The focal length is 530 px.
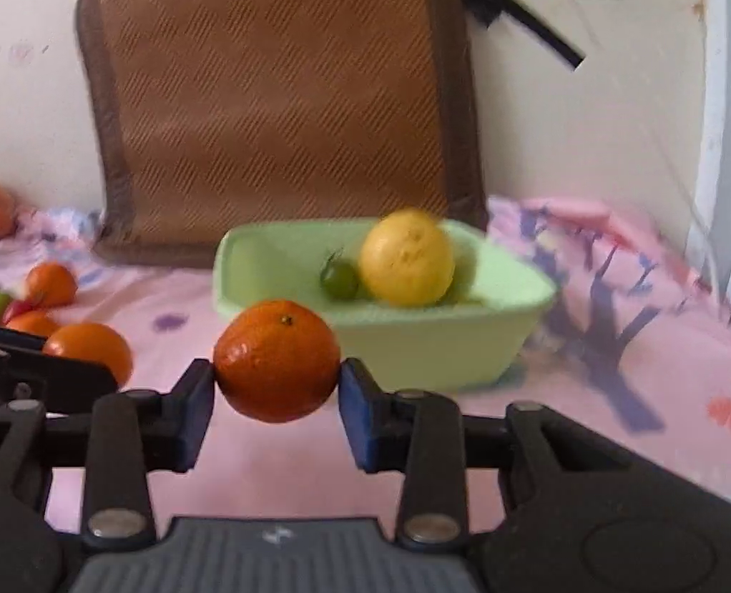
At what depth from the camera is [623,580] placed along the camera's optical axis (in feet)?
0.159

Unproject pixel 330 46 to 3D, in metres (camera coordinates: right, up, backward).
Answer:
(-0.026, 0.228, -0.450)

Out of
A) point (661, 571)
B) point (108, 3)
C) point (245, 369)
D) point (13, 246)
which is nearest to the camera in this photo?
point (661, 571)

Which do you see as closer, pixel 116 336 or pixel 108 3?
pixel 116 336

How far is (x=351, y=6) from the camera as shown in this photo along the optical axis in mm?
432

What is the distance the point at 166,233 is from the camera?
51.5cm

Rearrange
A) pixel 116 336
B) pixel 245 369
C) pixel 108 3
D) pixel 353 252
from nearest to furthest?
pixel 245 369 → pixel 116 336 → pixel 353 252 → pixel 108 3

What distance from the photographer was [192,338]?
32.2cm

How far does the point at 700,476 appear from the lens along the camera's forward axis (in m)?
0.204

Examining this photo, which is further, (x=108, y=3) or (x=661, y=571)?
(x=108, y=3)

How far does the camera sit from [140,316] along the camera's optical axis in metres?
0.347

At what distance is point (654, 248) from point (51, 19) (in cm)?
67.3

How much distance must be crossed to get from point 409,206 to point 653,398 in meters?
0.304

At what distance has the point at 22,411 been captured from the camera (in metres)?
0.079

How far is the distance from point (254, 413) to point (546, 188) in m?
0.445

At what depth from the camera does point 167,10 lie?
17.43 inches

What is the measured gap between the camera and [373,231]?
0.361 m

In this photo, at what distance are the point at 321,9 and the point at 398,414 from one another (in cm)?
43.5

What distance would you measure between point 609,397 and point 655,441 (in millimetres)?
42

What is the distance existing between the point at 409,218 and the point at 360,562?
31.0cm

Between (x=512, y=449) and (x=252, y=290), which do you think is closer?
(x=512, y=449)

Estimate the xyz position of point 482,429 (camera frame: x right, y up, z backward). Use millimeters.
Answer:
(22, -25, -97)

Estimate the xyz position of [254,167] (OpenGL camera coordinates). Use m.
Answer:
(-0.106, 0.125, -0.499)
